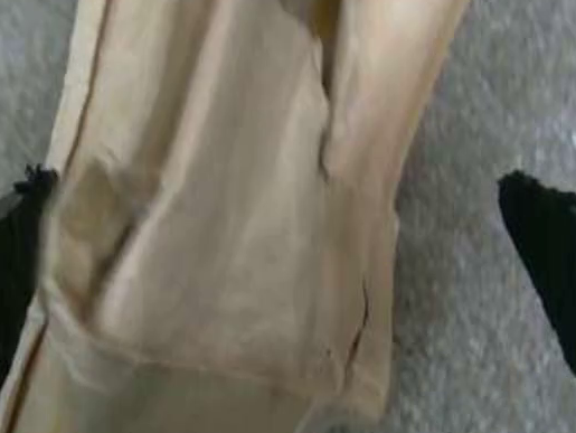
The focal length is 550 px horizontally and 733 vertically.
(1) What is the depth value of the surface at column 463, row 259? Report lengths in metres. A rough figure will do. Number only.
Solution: 0.16
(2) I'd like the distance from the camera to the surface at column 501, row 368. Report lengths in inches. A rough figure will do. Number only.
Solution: 6
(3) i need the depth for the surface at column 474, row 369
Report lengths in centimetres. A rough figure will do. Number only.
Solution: 16
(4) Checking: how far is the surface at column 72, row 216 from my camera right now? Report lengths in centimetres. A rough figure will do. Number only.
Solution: 11
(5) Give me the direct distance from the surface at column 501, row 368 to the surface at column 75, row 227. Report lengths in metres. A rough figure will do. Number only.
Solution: 0.12
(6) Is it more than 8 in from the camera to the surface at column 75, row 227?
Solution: no
